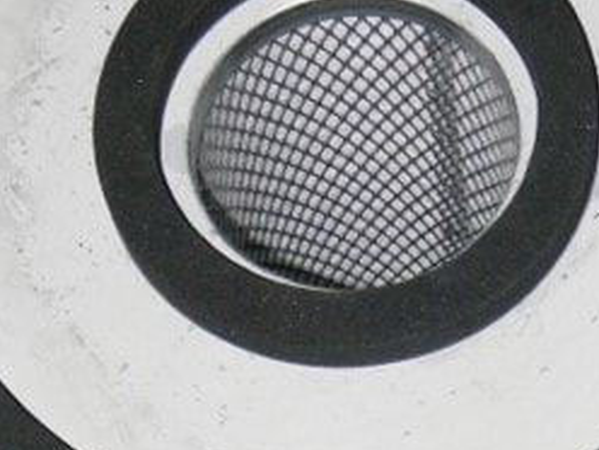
**Can you estimate how wide the inner wire mesh core actually is? Reply in plain English.**
Maybe 10.7 cm.

